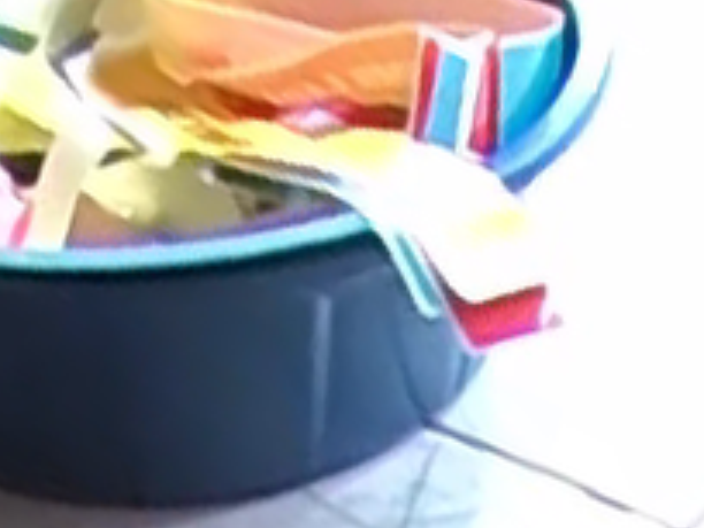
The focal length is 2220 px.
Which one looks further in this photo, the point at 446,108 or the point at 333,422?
the point at 333,422

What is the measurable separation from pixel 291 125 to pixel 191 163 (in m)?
0.053

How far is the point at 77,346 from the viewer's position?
811mm

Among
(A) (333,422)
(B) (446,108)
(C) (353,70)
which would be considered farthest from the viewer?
(C) (353,70)

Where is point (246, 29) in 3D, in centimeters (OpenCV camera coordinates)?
(-4.7, -10.7, 102.0)

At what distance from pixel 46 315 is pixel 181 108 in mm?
242

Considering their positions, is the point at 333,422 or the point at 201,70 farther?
the point at 201,70

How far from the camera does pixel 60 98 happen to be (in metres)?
1.018

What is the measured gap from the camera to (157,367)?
814 mm

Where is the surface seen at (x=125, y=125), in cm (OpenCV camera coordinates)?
(-9.9, -6.1, 99.5)

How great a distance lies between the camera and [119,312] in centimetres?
79.3

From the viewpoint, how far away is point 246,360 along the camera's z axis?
0.821 m

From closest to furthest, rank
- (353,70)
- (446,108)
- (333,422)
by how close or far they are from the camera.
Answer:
(446,108) → (333,422) → (353,70)

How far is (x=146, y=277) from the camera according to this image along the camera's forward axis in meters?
0.776

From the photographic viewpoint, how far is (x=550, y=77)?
850 millimetres

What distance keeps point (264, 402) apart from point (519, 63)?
0.159 m

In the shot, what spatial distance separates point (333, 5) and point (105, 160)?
125 mm

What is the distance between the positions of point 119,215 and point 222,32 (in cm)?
11.5

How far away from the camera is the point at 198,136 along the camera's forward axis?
38.30 inches

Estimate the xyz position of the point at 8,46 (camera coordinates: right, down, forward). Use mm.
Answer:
(-155, -99, 1034)

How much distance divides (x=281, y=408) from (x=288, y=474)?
0.041 metres

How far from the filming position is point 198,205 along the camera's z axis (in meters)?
0.947

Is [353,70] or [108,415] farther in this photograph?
[353,70]
